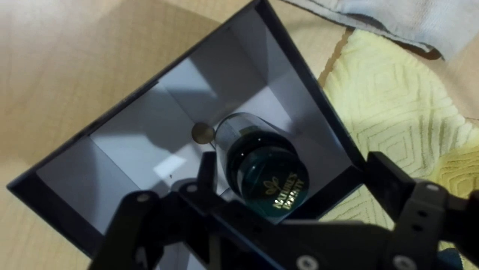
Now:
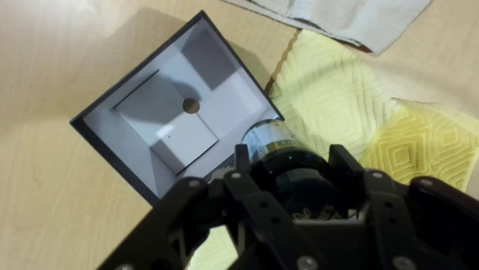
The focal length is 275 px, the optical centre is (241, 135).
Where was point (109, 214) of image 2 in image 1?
out of view
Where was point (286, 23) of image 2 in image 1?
[335, 21]
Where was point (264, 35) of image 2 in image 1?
[303, 37]
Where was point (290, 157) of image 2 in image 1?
moved
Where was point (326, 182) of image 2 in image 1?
moved
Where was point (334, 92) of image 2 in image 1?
[391, 113]
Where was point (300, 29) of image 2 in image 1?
[352, 29]
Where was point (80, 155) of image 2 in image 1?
hidden
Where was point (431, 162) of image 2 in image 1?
out of view
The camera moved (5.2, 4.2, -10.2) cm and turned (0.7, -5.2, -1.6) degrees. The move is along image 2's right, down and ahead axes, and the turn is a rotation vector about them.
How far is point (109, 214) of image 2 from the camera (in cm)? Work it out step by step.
Same point in image 1: out of view, so can't triangulate
Estimated depth ~ 37.3 cm
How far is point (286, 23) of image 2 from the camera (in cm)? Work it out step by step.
Same point in image 1: (335, 21)
Lens distortion: small
Corrected for the turn = (335, 21) rotated by (-0.7, 5.2, 1.6) degrees = (367, 24)
Disparity in x = 367 - 286 = 81 px
Pixels from centre = 367 - 241 = 126 px
Depth = (focal length * move right - pixels from centre * move ahead) / disparity = (275 * 5.2 - 126 * (-10.2)) / 81 = (1430 - (-1285.2)) / 81 = 2715.2 / 81 = 33.5 cm
